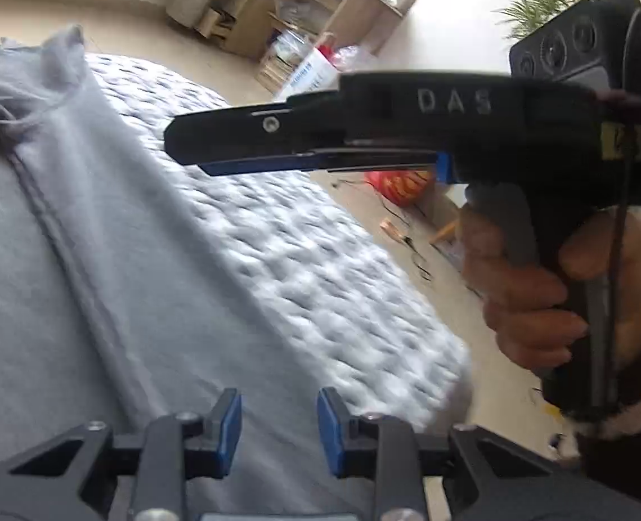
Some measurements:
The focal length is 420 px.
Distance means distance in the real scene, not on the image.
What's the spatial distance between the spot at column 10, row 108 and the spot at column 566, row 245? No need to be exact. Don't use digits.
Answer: Thirteen inches
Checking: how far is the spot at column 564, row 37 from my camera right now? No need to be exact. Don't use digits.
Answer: Six inches
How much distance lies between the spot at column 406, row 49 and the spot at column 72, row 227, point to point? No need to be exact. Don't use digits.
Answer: Eighty inches
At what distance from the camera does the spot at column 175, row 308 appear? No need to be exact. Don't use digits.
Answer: Seven inches
